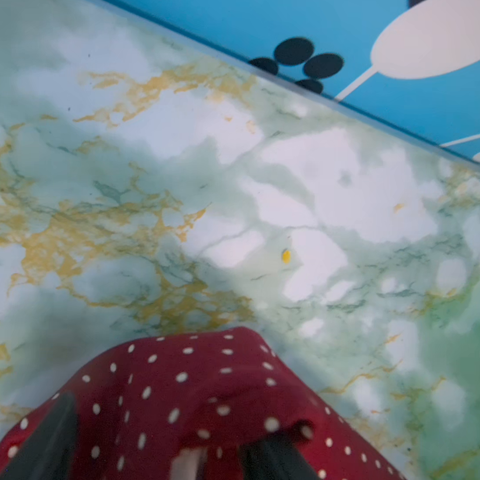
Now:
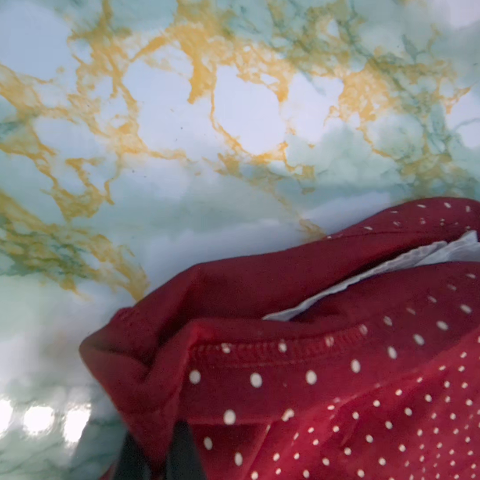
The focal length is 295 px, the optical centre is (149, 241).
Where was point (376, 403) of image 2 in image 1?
out of view
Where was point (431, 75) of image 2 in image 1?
[147, 210]
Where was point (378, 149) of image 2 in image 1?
[97, 301]
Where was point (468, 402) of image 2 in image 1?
out of view
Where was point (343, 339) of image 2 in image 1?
out of view
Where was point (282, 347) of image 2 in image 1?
out of view
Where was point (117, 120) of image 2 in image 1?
out of view
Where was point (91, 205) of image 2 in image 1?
out of view
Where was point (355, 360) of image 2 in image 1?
out of view
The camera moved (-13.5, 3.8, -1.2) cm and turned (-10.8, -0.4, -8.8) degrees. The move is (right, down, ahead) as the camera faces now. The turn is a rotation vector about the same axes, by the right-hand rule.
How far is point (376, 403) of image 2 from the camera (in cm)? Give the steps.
Same point in image 1: out of view, so can't triangulate
Estimated depth ≈ 14.4 cm
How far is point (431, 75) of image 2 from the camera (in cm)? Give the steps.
Same point in image 1: (147, 210)
Lens distortion: small, but non-square pixels can throw off triangulation
Estimated depth ≈ 14.6 cm
